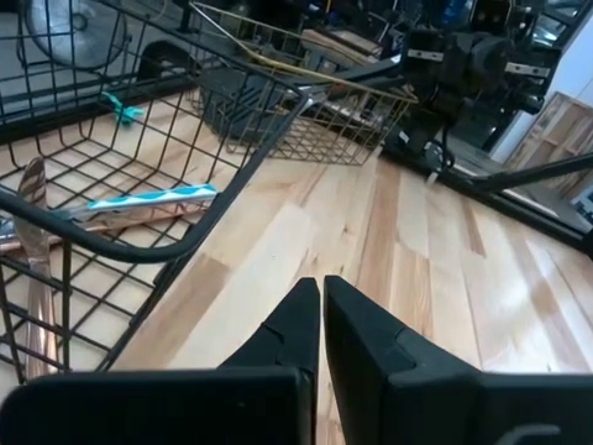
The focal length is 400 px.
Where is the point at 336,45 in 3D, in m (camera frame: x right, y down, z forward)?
(0.196, -0.872, 1.974)

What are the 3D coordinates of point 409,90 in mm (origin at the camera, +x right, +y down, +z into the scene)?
(175, -204, 625)

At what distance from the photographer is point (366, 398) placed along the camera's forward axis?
69 millimetres

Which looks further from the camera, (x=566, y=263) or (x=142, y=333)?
(x=566, y=263)

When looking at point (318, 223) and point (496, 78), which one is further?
point (496, 78)

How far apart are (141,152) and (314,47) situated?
1.81m

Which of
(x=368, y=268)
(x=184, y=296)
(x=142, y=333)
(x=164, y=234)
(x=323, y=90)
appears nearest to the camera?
(x=142, y=333)

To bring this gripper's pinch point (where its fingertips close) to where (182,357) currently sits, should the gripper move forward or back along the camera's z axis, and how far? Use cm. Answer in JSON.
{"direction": "forward", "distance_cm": 12.9}

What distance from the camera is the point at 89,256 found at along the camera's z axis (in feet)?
0.90

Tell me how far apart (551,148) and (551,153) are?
6.5 centimetres

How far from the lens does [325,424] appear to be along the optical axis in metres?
0.24

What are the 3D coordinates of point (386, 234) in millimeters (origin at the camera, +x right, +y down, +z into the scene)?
(106, 14, 478)

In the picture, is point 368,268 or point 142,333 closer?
point 142,333

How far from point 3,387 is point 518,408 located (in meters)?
0.23

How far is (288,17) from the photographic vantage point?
453.6cm

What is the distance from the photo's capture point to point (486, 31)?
51.8 centimetres

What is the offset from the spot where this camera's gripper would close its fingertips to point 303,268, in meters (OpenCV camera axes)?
(-0.002, 0.021, 0.249)

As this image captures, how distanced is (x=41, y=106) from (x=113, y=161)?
0.08 meters

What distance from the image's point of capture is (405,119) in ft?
2.34

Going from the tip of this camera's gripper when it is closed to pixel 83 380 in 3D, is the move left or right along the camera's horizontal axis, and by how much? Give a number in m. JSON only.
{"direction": "left", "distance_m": 0.027}

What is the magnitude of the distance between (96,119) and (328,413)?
1.243 feet

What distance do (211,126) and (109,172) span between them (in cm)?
20.1

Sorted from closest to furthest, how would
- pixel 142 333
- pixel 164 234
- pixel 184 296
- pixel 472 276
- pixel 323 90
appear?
pixel 142 333, pixel 184 296, pixel 164 234, pixel 472 276, pixel 323 90

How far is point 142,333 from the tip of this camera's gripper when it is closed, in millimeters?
173

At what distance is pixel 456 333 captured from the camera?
37.0cm

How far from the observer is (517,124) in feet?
17.38

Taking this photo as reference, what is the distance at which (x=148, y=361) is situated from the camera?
0.23 meters
